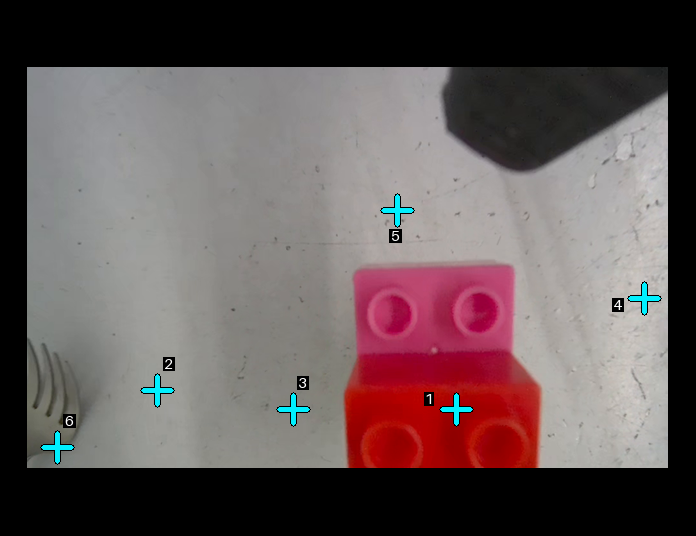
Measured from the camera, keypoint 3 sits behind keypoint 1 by 0.112 metres.
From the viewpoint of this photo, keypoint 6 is 0.187 metres away.
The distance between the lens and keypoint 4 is 0.161 metres.
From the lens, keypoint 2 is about 0.182 metres away.
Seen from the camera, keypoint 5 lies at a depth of 0.167 metres.
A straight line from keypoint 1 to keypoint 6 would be 0.194 metres long.
